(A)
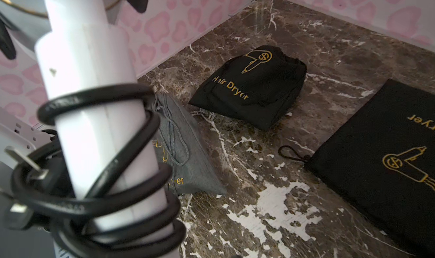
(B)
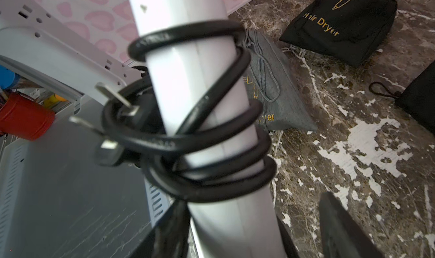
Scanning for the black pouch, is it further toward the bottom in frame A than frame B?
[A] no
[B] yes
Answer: B
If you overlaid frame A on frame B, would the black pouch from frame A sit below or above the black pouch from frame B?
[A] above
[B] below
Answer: B
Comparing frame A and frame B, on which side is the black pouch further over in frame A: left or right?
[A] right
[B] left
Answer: B
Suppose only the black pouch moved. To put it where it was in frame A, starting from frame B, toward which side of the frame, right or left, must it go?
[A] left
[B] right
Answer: A
